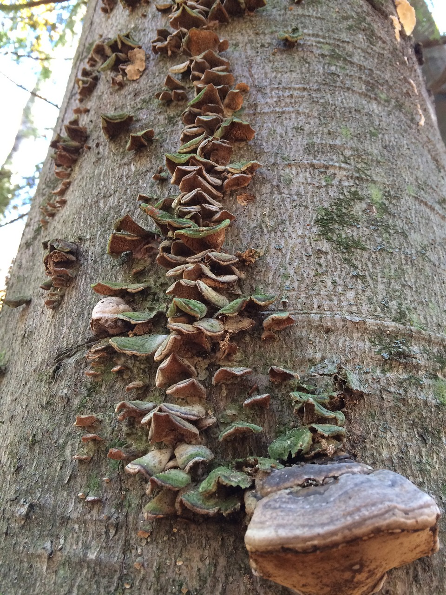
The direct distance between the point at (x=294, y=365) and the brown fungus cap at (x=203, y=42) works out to 35 cm.
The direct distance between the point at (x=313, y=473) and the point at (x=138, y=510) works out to 12 cm.
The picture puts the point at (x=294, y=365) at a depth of 47 cm.
